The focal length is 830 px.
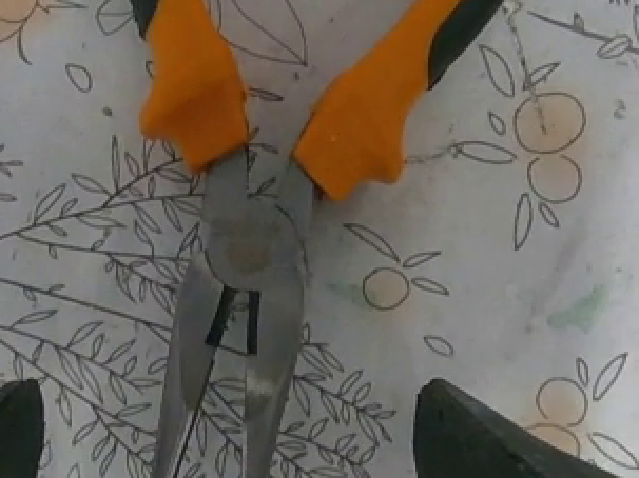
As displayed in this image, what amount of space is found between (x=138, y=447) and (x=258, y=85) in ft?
0.236

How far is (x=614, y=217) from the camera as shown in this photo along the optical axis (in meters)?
0.156

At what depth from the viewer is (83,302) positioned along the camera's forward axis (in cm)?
15.2

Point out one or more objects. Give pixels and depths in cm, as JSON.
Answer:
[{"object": "orange-handled pliers", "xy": [192, 87], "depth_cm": 13.4}]

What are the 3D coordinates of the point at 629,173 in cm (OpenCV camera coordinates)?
(5.5, -1.1, 15.6)

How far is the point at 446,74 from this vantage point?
0.154 metres

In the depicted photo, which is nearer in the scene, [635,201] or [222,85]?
[222,85]

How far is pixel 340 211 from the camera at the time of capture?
0.506 ft

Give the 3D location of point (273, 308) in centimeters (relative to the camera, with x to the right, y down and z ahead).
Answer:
(-0.8, 1.2, 13.9)

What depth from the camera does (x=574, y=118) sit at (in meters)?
0.156

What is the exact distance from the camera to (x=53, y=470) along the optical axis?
0.153 m

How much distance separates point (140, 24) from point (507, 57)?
66 millimetres

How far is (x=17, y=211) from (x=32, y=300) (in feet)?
0.056

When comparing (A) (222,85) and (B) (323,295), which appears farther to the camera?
(B) (323,295)

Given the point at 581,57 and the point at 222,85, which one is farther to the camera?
the point at 581,57

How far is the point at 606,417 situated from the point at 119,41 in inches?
4.49

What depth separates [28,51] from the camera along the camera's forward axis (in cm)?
15.1

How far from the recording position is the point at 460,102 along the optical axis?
155 millimetres
